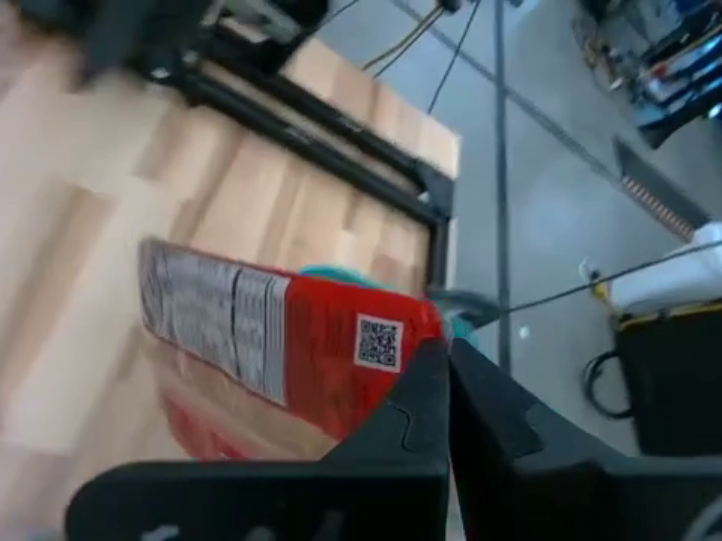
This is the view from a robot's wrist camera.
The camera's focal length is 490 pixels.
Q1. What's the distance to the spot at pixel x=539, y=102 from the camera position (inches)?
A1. 105.9 in

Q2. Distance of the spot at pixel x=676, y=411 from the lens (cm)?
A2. 183.2 cm

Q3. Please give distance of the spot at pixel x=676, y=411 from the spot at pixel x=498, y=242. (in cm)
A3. 97.2 cm

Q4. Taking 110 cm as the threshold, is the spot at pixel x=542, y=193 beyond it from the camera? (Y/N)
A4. Y

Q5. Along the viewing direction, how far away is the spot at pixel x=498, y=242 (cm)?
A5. 198.7 cm

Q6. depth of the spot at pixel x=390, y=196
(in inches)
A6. 20.7 in

